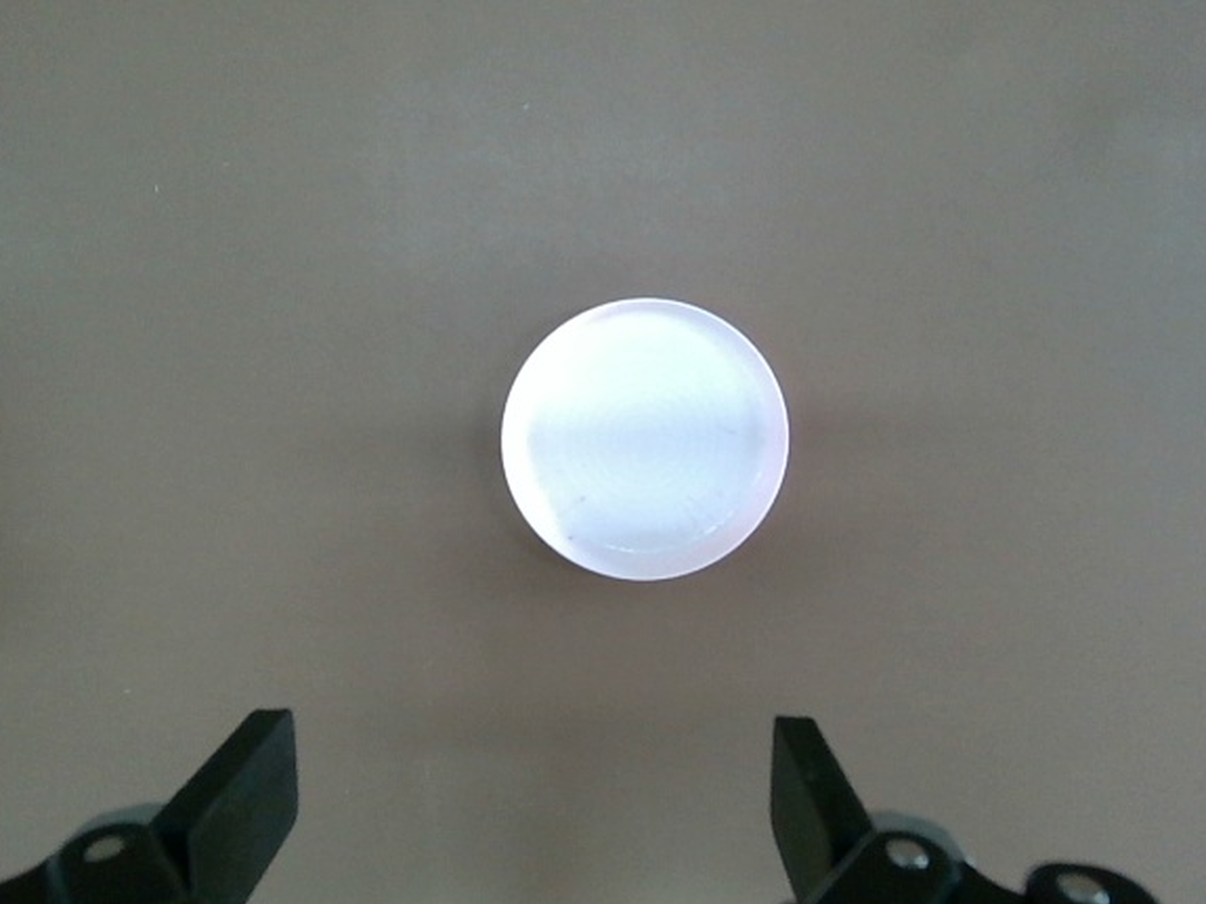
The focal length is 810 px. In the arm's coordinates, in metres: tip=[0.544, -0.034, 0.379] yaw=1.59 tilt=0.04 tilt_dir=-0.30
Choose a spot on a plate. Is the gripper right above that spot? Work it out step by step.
Plate: pixel (647, 424)
Where the gripper would land: (580, 440)
Error right in the picture ≈ 0.043 m
Error up in the picture ≈ 0.009 m
Picture right, in the arm's axes = (cos(yaw), sin(yaw)) = (cos(1.59), sin(1.59)) = (-0.019, 1.000)
Picture up, in the arm's axes = (-sin(yaw), cos(yaw)) = (-1.000, -0.019)
Move = error right * picture right + error up * picture up = 0.043 * (-0.019, 1.000) + 0.009 * (-1.000, -0.019) = (-0.010, 0.043) m
Goal = tip + move = (0.544, -0.034) + (-0.010, 0.043) = (0.534, 0.009) m
Distance to move = sqrt((-0.010)^2 + 0.043^2) = 0.044 m
Lined up (within 0.02 m)? 0.044 >= 0.02, so no
